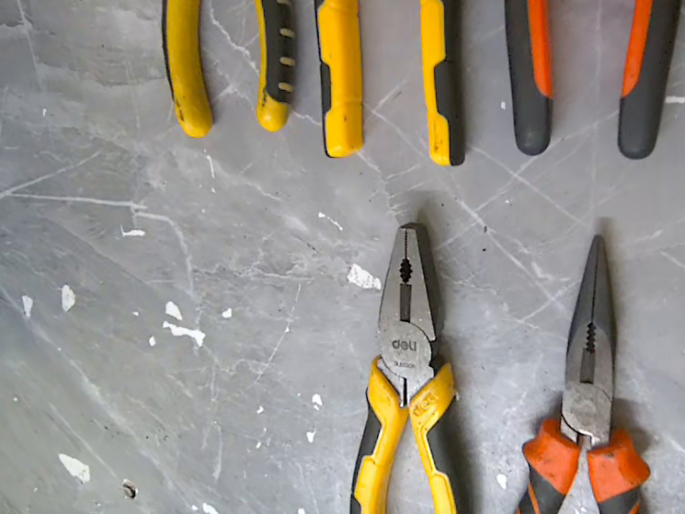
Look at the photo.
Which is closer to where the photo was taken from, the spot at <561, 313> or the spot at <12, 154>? the spot at <561, 313>
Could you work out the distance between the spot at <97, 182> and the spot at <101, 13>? 7.2 cm
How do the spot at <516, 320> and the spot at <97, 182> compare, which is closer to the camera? the spot at <516, 320>
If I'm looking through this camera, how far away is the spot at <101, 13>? 29.4 cm
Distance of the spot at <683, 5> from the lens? 18.5 cm
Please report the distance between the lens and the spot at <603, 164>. 20.5 cm
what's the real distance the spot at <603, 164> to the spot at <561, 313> 5.3 cm
